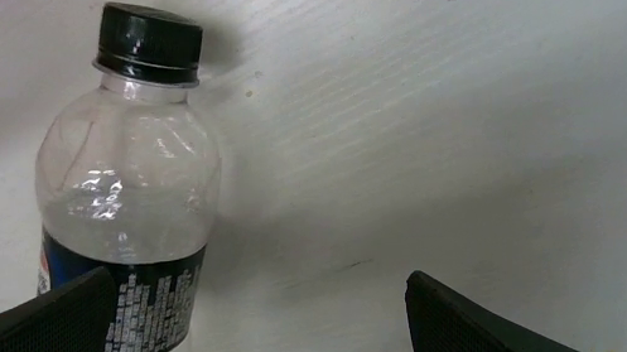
Distance of the black-labelled bottle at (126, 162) from the gripper fingertips? No need to be exact. around 0.05 m
